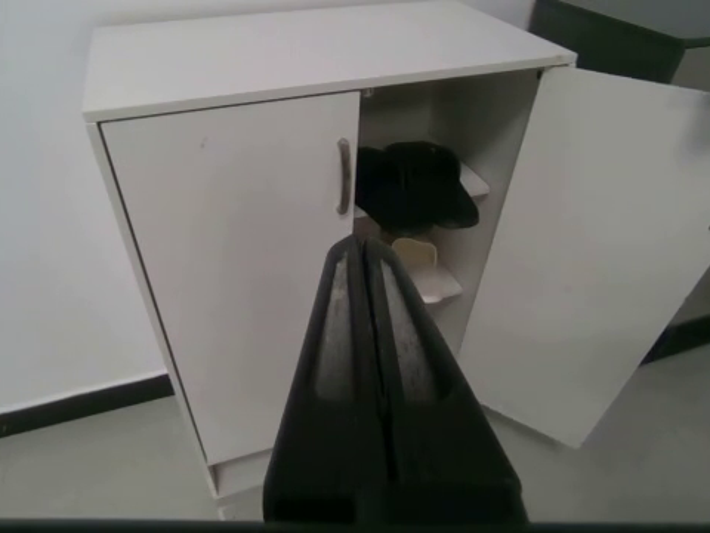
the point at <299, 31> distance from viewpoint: 533 mm.
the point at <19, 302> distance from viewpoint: 732 mm.
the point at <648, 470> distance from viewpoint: 981 mm.
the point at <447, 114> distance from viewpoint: 750 mm.
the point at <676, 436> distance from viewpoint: 1036 mm.
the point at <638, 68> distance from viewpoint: 613 mm.
